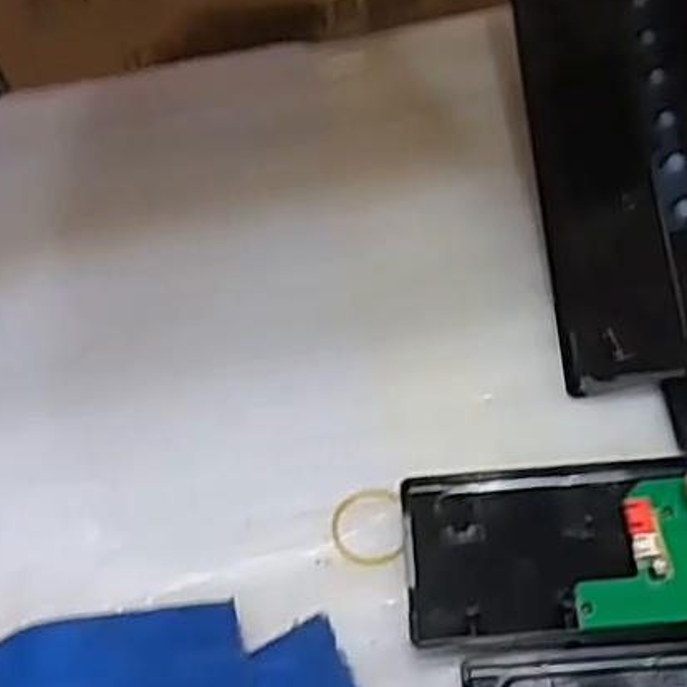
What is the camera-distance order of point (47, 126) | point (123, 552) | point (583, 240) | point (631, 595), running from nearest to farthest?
1. point (631, 595)
2. point (123, 552)
3. point (583, 240)
4. point (47, 126)

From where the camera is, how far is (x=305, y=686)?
0.333 meters

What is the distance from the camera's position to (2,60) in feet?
3.420

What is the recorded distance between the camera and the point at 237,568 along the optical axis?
37.1cm

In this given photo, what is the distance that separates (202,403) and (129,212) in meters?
0.119

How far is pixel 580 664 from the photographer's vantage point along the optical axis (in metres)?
0.333

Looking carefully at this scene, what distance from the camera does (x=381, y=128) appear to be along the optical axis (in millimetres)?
510

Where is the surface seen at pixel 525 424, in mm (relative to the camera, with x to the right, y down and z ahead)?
(69, 31, 394)

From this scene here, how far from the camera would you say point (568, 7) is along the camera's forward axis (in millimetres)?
473

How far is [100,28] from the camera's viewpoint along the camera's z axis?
1030mm

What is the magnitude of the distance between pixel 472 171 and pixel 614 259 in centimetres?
8.9

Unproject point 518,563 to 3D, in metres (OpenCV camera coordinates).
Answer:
(0.060, 0.076, 0.357)

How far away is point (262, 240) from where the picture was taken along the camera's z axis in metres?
0.465

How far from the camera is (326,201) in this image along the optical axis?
47.9 cm

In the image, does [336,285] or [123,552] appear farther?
[336,285]

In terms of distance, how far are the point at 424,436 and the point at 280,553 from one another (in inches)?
2.75

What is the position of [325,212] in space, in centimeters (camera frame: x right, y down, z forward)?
(-0.8, -5.8, 47.2)

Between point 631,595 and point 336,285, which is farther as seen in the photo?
point 336,285

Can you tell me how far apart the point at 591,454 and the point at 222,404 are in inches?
5.63

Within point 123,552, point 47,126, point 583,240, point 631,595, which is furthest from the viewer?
point 47,126

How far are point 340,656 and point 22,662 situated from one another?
0.103 metres

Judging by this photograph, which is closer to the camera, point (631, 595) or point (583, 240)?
point (631, 595)

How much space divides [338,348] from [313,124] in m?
0.148
